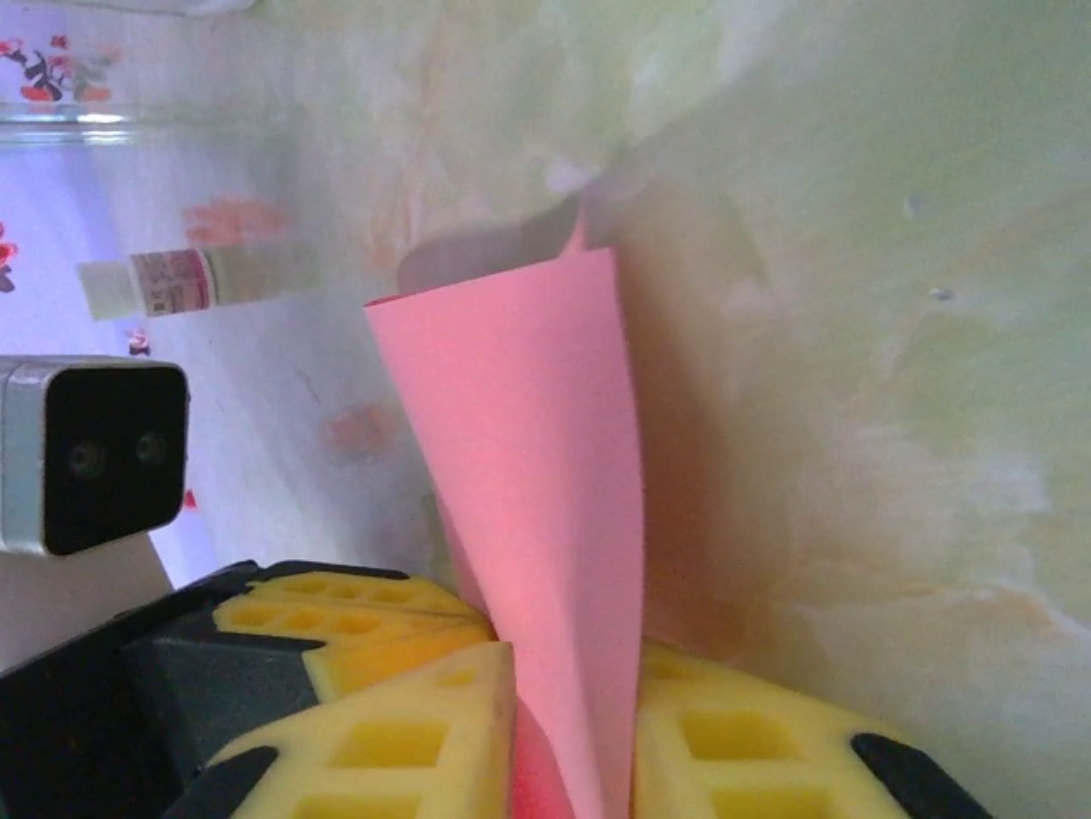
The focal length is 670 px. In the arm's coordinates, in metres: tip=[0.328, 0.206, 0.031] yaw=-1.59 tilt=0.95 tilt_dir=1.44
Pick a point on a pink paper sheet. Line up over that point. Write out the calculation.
Pink paper sheet: at (508, 362)
Going straight down, the gripper lands at: (660, 619)
Offset right in the picture ≈ -0.020 m
Offset up in the picture ≈ 0.040 m
Picture right, in the arm's axes = (cos(yaw), sin(yaw)) = (cos(-1.59), sin(-1.59)) = (-0.019, -1.000)
Picture up, in the arm's axes = (-sin(yaw), cos(yaw)) = (1.000, -0.019)
Move = offset right × picture right + offset up × picture up = -0.020 × (-0.019, -1.000) + 0.040 × (1.000, -0.019) = (0.040, 0.019) m
New position = tip + move = (0.328, 0.206) + (0.040, 0.019) = (0.368, 0.225) m
Distance to move = √(0.040² + 0.019²) = 0.044 m
Already lined up (within 0.02 m)? 0.044 ≥ 0.02, so no
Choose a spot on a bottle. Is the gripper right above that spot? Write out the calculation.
Bottle: at (167, 282)
Going straight down, the gripper lands at: (660, 619)
Offset right in the picture ≈ -0.277 m
Offset up in the picture ≈ 0.027 m
Picture right, in the arm's axes = (cos(yaw), sin(yaw)) = (cos(-1.59), sin(-1.59)) = (-0.019, -1.000)
Picture up, in the arm's axes = (-sin(yaw), cos(yaw)) = (1.000, -0.019)
Move = offset right × picture right + offset up × picture up = -0.277 × (-0.019, -1.000) + 0.027 × (1.000, -0.019) = (0.032, 0.276) m
New position = tip + move = (0.328, 0.206) + (0.032, 0.276) = (0.360, 0.482) m
Distance to move = √(0.032² + 0.276²) = 0.278 m
Lined up (within 0.02 m)? 0.278 ≥ 0.02, so no
